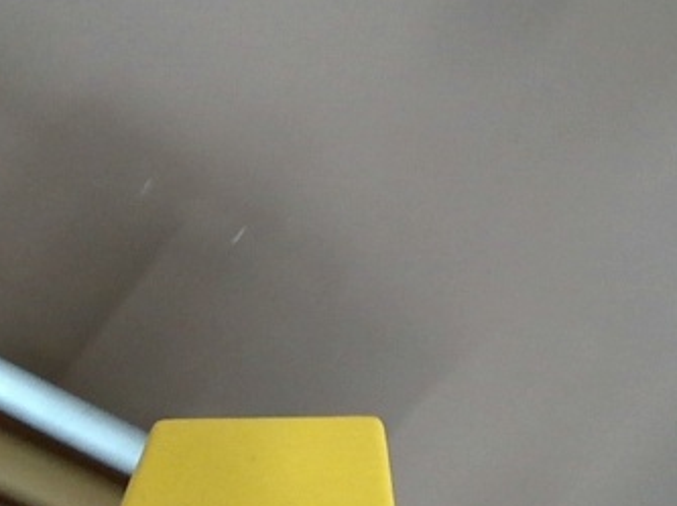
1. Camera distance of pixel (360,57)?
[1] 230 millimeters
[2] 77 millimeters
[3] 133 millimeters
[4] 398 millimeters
[4] 398 millimeters
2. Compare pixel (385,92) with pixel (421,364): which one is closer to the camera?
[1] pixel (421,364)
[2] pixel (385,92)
[2] pixel (385,92)
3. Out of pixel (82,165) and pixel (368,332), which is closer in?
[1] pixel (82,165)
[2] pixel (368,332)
[1] pixel (82,165)
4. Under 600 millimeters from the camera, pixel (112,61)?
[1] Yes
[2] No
[1] Yes
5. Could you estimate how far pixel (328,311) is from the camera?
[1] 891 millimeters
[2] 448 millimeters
[2] 448 millimeters
